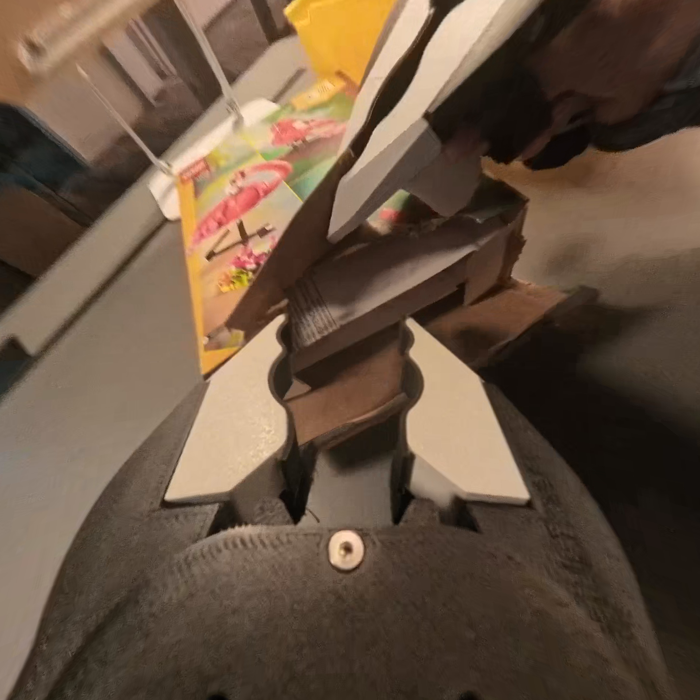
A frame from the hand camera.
### what is distance of point (209, 489) to the camera
Answer in inches.
2.5 inches.

### Please determine whether point (526, 404) is closer to the camera than point (333, 370). Write 1 for yes and 0 for no.
1

### Need the farther of point (309, 378) and point (363, 535) from the camera.
Point (309, 378).

### Give an estimate of the distance between point (667, 559) and point (333, 370). Answer in inches.
6.9 inches.

### Depth to point (603, 388), please. Answer in inches.
6.0 inches.

### Tell me how far into the scene point (667, 559) sits, measured from the camera. Answer in inches.
4.7 inches.

### Using depth, how far is point (363, 535) from point (603, 388), in inches?
6.5 inches.

